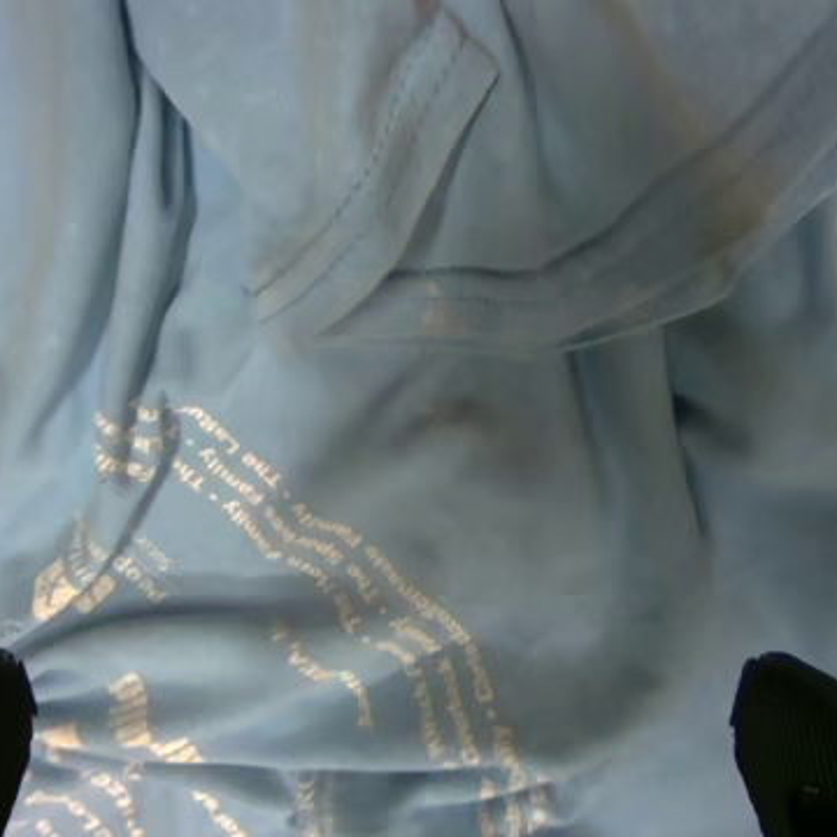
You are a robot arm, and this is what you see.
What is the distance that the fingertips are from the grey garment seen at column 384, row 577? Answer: The grey garment seen at column 384, row 577 is 112mm away.
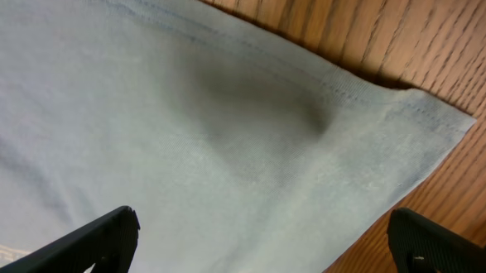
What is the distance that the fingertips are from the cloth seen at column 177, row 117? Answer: The cloth seen at column 177, row 117 is 80mm away.
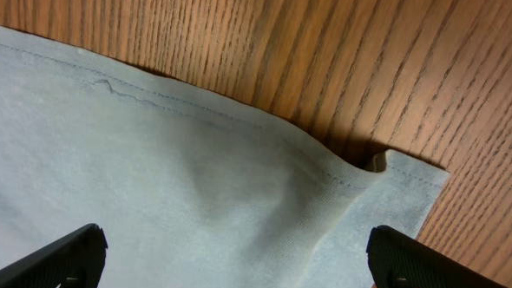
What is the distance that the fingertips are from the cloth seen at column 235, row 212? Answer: The cloth seen at column 235, row 212 is 71mm away.
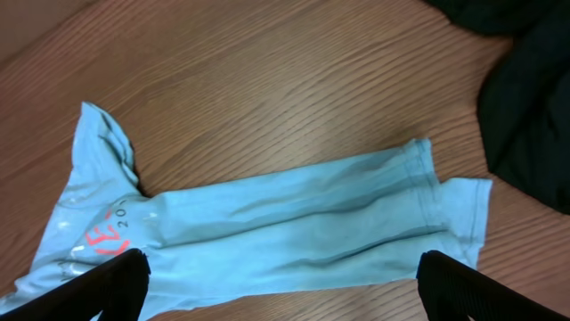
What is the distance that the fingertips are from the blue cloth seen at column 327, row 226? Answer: The blue cloth seen at column 327, row 226 is 309mm away.
